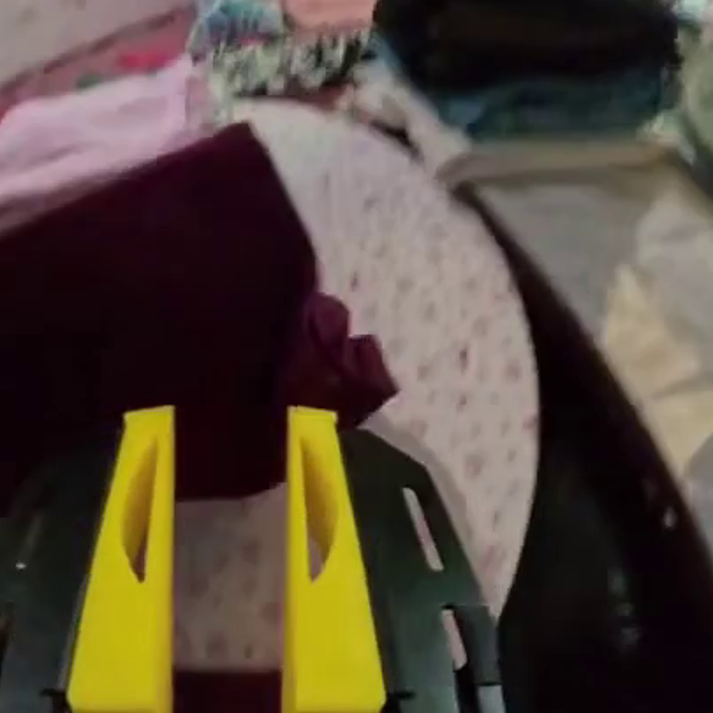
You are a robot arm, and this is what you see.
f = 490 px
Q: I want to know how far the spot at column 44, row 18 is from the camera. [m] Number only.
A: 1.644
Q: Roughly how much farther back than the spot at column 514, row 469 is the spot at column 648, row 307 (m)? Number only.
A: 0.061
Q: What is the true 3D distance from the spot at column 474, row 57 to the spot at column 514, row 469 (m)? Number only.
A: 0.411
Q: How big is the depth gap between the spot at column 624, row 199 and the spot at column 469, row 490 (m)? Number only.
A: 0.172
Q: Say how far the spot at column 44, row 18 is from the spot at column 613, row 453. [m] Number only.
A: 2.546
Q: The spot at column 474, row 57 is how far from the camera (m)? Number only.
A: 0.483
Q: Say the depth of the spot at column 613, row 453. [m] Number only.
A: 0.394
